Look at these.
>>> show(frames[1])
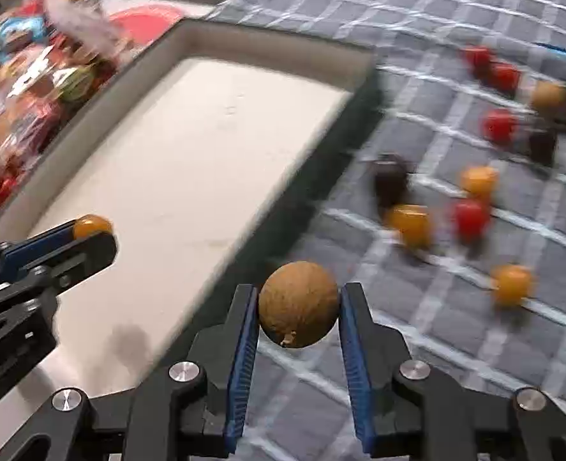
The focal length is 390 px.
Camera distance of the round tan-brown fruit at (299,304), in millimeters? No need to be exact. Roughly 107mm from the viewpoint.
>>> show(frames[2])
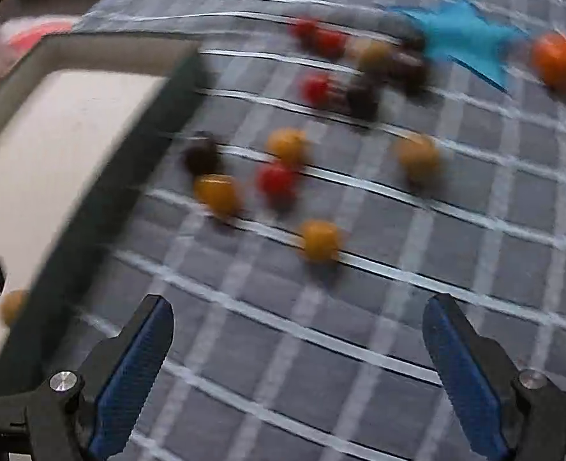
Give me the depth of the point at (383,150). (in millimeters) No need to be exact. Around 219mm.
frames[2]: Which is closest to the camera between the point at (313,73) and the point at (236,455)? The point at (236,455) is closest.
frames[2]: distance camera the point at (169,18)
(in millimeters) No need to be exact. It's 323mm away.
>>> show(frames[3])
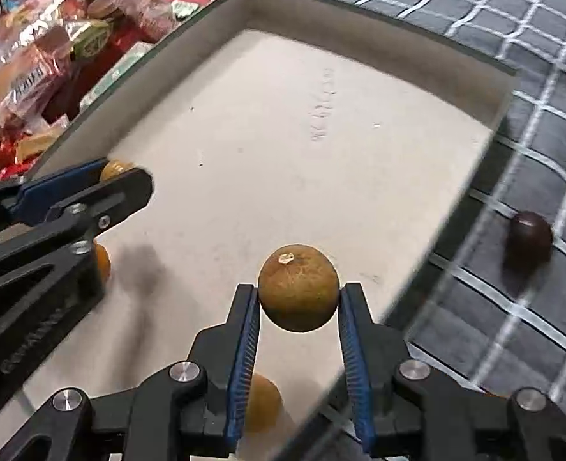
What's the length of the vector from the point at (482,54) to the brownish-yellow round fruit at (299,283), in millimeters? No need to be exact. The distance is about 169mm.
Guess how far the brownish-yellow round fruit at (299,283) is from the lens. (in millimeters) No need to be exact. It's 113mm away.
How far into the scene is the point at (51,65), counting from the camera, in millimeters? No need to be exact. I'd estimate 478mm.
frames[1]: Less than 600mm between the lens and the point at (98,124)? yes
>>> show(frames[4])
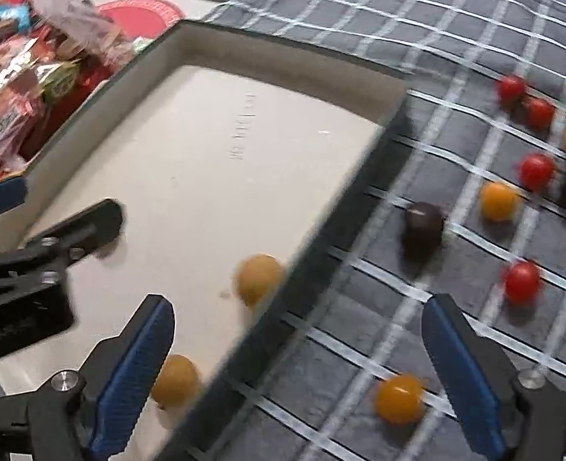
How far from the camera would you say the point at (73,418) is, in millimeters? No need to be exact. I'd say 68mm.
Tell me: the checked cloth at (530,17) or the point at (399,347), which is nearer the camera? The point at (399,347) sits closer.
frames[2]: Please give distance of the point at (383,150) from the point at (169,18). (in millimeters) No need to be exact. Estimated: 249mm.
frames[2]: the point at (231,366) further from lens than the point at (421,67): no
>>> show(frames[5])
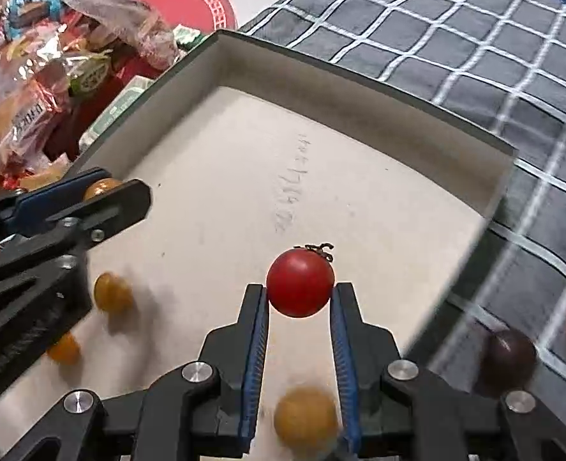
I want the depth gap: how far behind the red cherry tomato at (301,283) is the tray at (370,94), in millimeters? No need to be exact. Something like 79mm.
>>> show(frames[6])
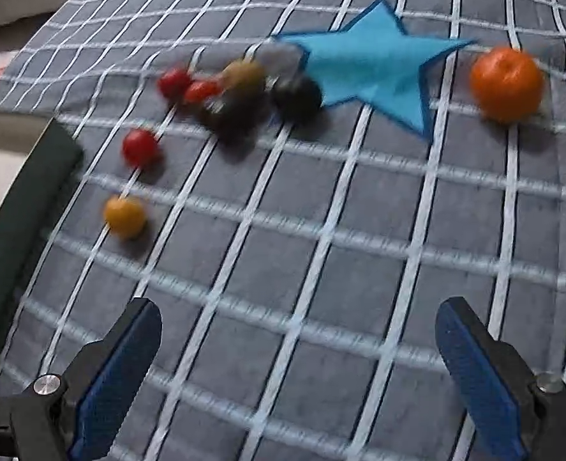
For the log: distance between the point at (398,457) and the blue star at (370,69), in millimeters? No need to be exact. About 192mm.
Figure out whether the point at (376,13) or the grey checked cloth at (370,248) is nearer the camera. The grey checked cloth at (370,248), I think.
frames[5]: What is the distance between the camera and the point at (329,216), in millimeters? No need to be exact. It's about 197mm away.
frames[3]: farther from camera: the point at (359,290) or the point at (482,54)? It's the point at (482,54).
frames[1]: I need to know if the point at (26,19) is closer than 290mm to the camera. no
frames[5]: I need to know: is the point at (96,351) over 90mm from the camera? yes
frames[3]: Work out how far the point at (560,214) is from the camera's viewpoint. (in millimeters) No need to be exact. About 170mm.
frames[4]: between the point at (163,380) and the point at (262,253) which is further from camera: It's the point at (262,253).
